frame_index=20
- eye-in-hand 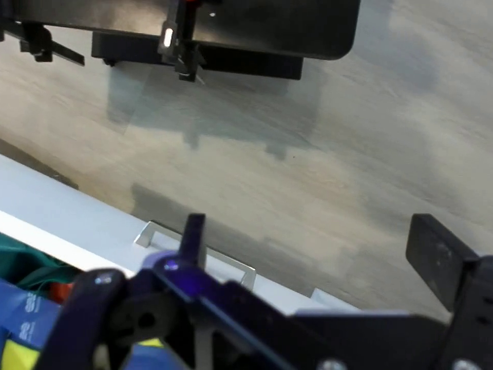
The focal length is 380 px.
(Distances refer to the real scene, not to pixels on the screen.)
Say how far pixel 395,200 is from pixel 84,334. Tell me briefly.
The estimated distance from pixel 84,334 to pixel 395,200 is 49.0 in.
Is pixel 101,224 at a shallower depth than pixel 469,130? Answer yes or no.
yes
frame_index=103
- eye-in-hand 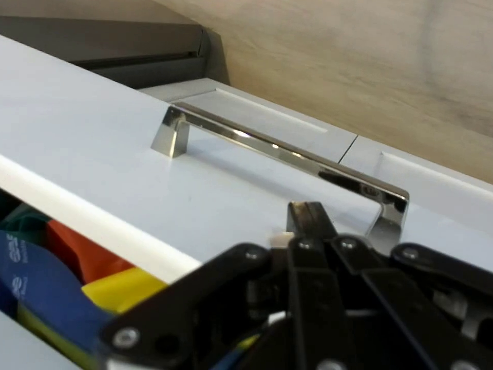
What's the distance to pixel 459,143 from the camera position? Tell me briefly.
Pixel 459,143 has a depth from the camera of 34.2 in.
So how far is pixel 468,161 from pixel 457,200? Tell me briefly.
Between pixel 468,161 and pixel 457,200, the distance is 8.5 in.
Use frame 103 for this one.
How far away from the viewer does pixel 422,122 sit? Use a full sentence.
Relative to the camera, pixel 422,122 sits at a depth of 34.8 in.
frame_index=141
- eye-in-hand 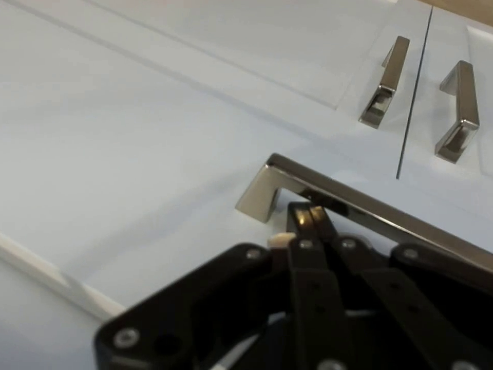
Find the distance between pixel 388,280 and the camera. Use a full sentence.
In this image, the depth of pixel 388,280 is roughly 4.0 in.
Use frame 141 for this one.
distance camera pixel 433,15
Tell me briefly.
Looking through the camera, pixel 433,15 is about 26.4 in away.
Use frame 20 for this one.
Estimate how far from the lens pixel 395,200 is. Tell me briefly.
Pixel 395,200 lies at roughly 48.0 in from the camera.
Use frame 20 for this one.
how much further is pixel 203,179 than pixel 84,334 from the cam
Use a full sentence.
Pixel 203,179 sits deeper in the scene than pixel 84,334, by 44.3 in.
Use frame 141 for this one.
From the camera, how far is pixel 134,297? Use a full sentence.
Relative to the camera, pixel 134,297 sits at a depth of 7.0 in.
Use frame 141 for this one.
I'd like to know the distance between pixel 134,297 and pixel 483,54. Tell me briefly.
Pixel 134,297 and pixel 483,54 sit about 24.6 in from each other.
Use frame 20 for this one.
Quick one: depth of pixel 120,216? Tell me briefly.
The camera sees pixel 120,216 at a depth of 19.0 in.
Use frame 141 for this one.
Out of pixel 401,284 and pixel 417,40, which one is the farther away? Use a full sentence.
From the camera's viewpoint, the farther of pixel 401,284 and pixel 417,40 is pixel 417,40.
